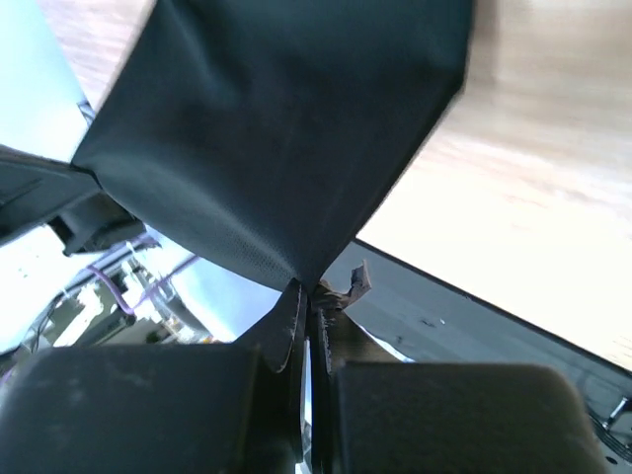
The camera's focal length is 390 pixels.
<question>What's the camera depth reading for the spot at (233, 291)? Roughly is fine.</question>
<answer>Approx. 65 cm</answer>
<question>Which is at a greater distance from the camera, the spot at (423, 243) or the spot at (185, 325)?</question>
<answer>The spot at (185, 325)</answer>
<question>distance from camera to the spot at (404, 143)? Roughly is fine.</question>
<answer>Approx. 19 cm</answer>
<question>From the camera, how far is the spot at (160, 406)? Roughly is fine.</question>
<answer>Approx. 3 cm</answer>
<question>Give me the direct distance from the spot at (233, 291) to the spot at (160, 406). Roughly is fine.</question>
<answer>Approx. 64 cm</answer>
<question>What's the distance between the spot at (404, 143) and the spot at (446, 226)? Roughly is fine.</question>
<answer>Approx. 7 cm</answer>
